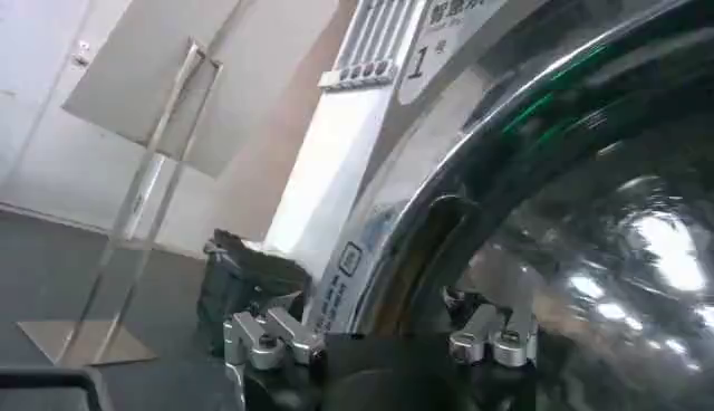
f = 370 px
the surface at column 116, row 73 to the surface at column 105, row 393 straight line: 1.042 m
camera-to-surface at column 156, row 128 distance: 1.326 m
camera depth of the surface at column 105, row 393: 0.602 m
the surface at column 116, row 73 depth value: 1.206 m
